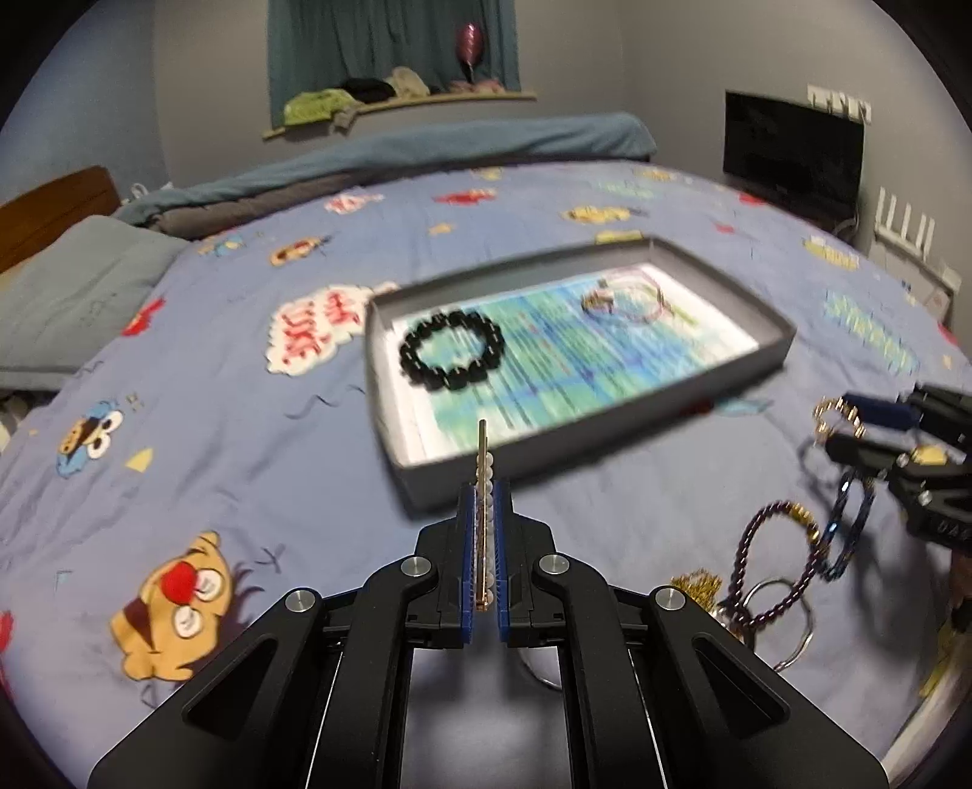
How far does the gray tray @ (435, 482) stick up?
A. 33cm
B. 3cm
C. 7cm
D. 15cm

B

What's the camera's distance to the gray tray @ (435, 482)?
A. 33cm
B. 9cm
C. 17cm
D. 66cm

C

